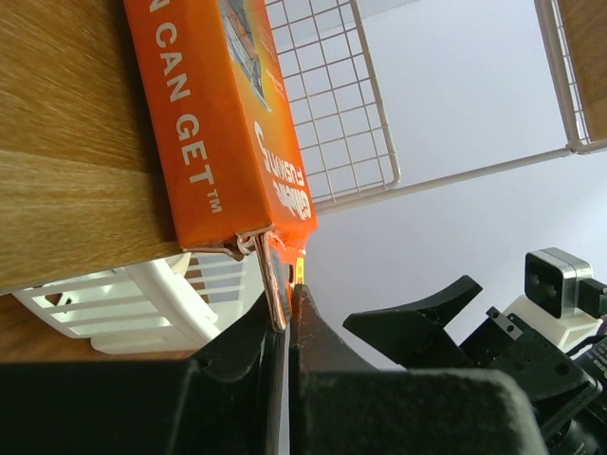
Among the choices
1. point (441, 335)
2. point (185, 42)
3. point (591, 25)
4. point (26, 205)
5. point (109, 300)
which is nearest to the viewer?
point (26, 205)

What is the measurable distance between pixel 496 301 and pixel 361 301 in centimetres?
22.6

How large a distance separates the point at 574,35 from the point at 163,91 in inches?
6.88

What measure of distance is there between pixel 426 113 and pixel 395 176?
47.9cm

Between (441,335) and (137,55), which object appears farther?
(441,335)

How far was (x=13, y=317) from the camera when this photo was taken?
30.5 centimetres

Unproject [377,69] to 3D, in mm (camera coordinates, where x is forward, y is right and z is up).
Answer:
(609, 111, 266)

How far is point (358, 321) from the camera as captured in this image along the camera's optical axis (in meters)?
0.308

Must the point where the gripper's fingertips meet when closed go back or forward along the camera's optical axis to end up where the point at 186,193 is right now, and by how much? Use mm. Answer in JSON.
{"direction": "back", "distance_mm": 54}

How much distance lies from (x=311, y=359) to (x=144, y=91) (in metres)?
0.078

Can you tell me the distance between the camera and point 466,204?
61.1cm

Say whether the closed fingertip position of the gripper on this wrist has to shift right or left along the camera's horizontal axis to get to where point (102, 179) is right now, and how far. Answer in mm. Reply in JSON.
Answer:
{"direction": "left", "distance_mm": 36}

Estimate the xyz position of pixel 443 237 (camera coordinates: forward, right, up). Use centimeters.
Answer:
(62.3, 22.6, -1.2)

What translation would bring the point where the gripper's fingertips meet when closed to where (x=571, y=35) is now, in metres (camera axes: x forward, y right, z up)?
(0.014, 0.124, 0.111)

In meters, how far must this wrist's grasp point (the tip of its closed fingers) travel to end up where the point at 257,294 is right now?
0.310

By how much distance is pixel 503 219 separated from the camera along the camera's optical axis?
0.603 m

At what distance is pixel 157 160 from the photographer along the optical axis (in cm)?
10.0

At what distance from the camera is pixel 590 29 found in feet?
0.498

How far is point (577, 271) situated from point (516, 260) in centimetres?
38.8

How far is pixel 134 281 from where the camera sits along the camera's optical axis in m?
0.260

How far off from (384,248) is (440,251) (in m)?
0.094

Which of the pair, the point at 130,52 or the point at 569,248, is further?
the point at 569,248

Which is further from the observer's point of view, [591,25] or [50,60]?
[591,25]

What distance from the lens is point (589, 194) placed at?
57.9cm

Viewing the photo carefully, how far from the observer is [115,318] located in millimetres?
301

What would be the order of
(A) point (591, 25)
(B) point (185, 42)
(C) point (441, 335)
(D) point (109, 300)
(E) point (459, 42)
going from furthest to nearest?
(E) point (459, 42) > (C) point (441, 335) > (D) point (109, 300) > (A) point (591, 25) > (B) point (185, 42)

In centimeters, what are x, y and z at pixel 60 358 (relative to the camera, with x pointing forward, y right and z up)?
(33.8, -23.1, -11.9)
